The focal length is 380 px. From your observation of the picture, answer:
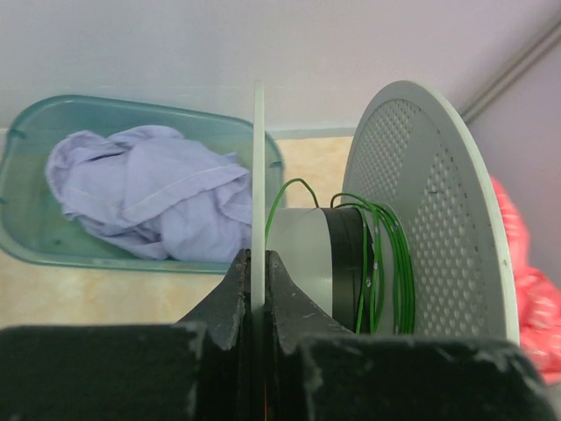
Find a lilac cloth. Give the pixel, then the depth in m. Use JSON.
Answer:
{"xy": [153, 194], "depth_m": 0.475}

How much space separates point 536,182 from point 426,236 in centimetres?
77.7

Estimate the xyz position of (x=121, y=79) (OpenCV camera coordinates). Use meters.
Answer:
(-0.228, -0.187, 0.525)

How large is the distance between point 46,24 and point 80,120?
13.9 cm

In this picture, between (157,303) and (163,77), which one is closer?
(157,303)

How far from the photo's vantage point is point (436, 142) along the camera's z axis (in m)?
0.128

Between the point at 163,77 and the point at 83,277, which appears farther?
the point at 163,77

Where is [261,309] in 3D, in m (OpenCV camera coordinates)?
(-0.005, 0.024, 0.092)

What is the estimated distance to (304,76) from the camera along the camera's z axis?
63.1cm

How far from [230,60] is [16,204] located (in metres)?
0.349

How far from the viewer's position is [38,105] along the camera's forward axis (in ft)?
1.596

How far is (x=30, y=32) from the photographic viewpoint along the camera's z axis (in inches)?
16.69

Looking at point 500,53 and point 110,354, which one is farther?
point 500,53

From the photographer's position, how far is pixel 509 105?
794 mm

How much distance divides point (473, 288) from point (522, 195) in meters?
0.812

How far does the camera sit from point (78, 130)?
533 mm

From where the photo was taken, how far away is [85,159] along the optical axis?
49.1 cm

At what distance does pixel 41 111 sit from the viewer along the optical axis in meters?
0.489

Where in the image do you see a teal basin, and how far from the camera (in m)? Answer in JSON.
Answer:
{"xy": [21, 219], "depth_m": 0.466}
